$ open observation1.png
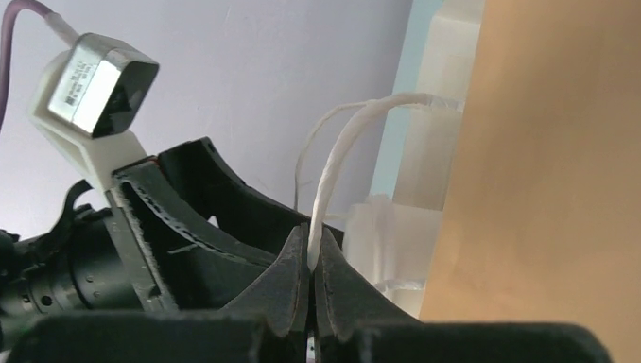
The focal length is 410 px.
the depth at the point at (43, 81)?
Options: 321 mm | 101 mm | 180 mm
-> 180 mm
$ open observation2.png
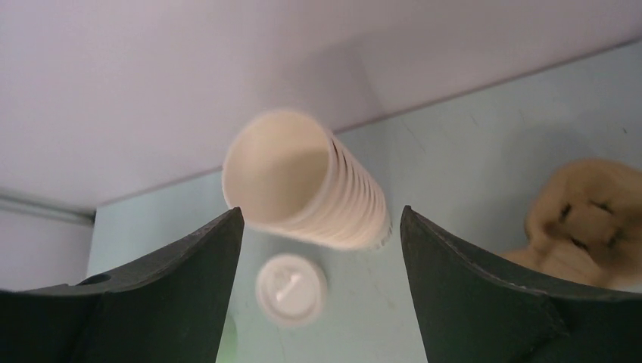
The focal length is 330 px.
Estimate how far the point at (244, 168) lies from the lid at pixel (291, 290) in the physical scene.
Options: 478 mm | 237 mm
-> 237 mm
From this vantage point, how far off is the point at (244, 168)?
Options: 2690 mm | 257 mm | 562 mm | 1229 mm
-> 257 mm
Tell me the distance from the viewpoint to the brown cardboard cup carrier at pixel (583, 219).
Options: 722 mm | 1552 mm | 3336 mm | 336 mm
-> 336 mm
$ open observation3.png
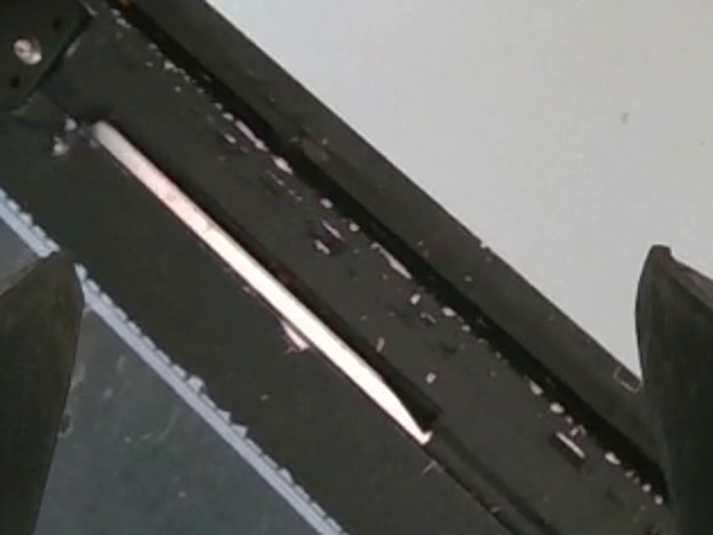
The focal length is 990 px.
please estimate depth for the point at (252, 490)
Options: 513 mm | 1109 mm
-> 513 mm
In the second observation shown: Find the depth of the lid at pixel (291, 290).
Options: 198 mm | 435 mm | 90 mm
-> 435 mm
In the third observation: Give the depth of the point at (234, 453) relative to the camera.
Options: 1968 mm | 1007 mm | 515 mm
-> 515 mm
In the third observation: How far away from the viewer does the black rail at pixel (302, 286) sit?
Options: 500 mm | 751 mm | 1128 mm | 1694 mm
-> 500 mm
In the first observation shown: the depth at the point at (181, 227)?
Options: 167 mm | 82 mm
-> 167 mm
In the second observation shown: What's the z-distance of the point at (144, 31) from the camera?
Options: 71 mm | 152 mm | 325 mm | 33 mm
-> 325 mm
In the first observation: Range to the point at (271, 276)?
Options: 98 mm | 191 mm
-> 98 mm
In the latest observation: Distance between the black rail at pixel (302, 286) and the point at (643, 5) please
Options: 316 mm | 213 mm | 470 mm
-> 213 mm
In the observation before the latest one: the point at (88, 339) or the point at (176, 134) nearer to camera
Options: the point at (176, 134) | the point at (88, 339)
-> the point at (88, 339)
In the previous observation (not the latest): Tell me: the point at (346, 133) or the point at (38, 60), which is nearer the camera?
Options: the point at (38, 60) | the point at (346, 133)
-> the point at (38, 60)
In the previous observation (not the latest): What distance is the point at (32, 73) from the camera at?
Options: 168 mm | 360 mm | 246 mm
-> 360 mm
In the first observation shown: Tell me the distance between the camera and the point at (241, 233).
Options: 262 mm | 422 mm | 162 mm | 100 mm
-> 262 mm
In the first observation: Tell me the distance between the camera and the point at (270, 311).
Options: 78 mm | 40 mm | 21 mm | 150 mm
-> 78 mm
